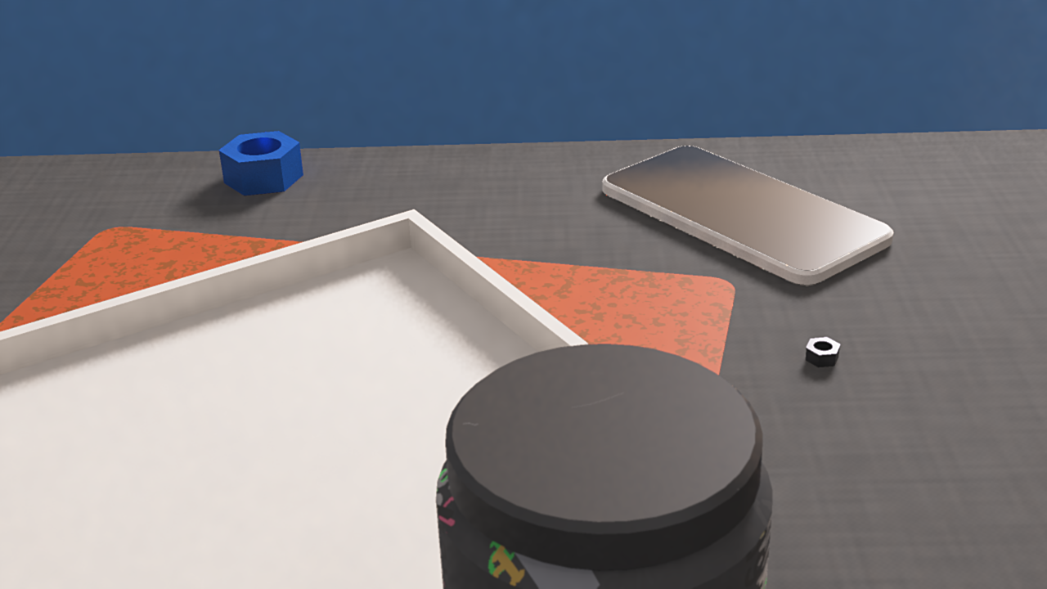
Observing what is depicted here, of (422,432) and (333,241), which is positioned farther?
(333,241)

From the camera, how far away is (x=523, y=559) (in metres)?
0.324

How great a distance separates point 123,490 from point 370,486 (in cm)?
9.5

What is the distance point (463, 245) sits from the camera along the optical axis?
682 mm

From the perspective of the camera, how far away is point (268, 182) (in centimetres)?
73.8

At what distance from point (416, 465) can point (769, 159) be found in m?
0.333

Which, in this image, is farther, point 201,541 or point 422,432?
point 422,432

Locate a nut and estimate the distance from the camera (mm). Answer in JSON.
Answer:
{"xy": [261, 163], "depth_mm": 732}

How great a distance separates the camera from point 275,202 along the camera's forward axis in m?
0.731

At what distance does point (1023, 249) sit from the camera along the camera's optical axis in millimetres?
659

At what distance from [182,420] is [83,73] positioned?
0.607m

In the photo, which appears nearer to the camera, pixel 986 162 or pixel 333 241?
pixel 333 241

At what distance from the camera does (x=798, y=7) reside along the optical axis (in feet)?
3.414

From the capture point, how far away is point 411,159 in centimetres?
77.5

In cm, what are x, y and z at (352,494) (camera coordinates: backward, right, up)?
(-50.5, -6.4, -7.5)

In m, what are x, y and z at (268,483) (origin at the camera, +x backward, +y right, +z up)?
(-0.512, -0.097, -0.072)

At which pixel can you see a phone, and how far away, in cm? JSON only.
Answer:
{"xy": [749, 214], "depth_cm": 68.3}

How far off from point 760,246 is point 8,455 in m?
0.352

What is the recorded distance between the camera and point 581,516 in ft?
1.030
